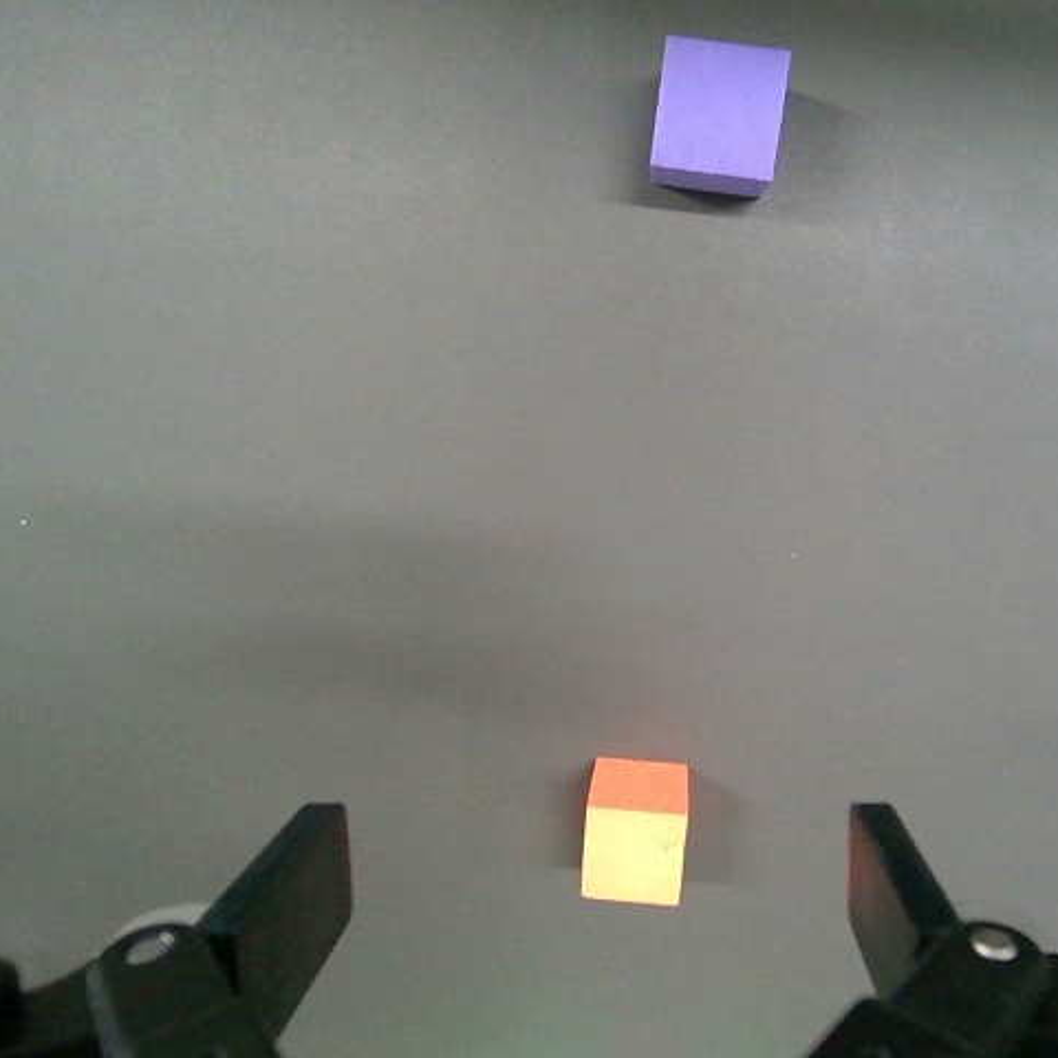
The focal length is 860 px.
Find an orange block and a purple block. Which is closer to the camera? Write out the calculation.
Orange block: at (638, 832), depth ≈ 50.1 cm
Purple block: at (719, 115), depth ≈ 41.1 cm
Comparison: 41.1 < 50.1
Closer to the camera: purple block
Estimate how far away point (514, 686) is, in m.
0.545
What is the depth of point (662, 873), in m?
0.506
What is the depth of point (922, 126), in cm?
46.1
